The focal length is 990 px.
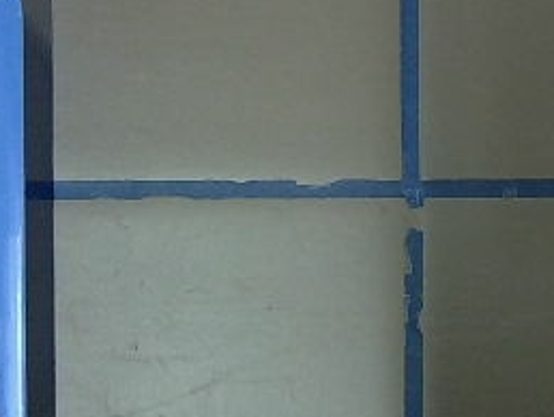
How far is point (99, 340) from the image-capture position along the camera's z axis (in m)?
0.55

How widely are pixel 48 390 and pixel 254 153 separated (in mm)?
170

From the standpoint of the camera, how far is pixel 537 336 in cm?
53.3

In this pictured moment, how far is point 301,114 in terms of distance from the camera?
53.7cm

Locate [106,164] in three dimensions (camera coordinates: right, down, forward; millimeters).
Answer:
(-91, -24, 546)

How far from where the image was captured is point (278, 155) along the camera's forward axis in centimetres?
53.9

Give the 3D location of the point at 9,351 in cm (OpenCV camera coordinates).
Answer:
(-13.5, 7.3, 52.2)

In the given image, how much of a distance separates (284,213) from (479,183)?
10.7 centimetres

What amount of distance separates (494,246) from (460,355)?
6.3 centimetres

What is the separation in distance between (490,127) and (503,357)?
0.413 feet

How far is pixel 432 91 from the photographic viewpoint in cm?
53.1

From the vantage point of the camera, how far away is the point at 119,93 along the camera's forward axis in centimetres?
54.3

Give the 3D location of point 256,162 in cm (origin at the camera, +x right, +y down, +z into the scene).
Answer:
(-1.1, -2.5, 54.0)

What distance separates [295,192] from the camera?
1.769 ft

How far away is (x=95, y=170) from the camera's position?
0.55 metres

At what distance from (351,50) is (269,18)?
0.05m

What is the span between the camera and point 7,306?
52.2 cm

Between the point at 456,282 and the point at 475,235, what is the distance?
28 millimetres
